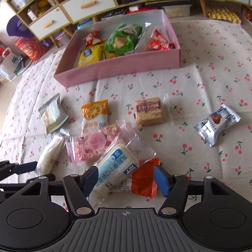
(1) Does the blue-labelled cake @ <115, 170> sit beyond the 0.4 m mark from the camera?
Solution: No
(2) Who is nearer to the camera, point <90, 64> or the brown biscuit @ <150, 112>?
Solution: The closer one is the brown biscuit @ <150, 112>.
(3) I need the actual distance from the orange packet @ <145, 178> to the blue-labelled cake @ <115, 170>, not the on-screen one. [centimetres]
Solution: Straight line: 3.9 cm.
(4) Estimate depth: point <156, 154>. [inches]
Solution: Estimated at 7.4 in.
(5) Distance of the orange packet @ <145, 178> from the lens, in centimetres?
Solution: The camera is 16.7 cm from the orange packet @ <145, 178>.
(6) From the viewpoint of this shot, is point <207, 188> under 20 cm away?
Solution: Yes
